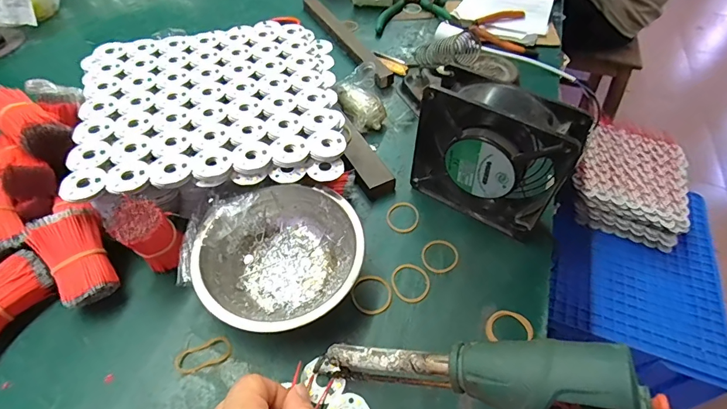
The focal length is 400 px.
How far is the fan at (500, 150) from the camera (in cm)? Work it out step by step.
Edges: (419, 110), (572, 173)
Real size ≈ 14.1 cm
Apparent size = √((572 - 419)² + (173 - 110)²) = 165 px
Depth = focal length × real size / apparent size = 400 × 14.1 / 165 = 34.2 cm
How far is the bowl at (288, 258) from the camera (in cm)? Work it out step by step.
Edges: (190, 257), (364, 257)
Real size ≈ 13.9 cm
Apparent size = 364 - 190 = 174 px
Depth = focal length × real size / apparent size = 400 × 13.9 / 174 = 32.0 cm
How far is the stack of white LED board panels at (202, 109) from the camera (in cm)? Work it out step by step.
Edges: (72, 138), (344, 116)
Real size ≈ 25.7 cm
Apparent size = √((344 - 72)² + (138 - 116)²) = 273 px
Depth = focal length × real size / apparent size = 400 × 25.7 / 273 = 37.7 cm
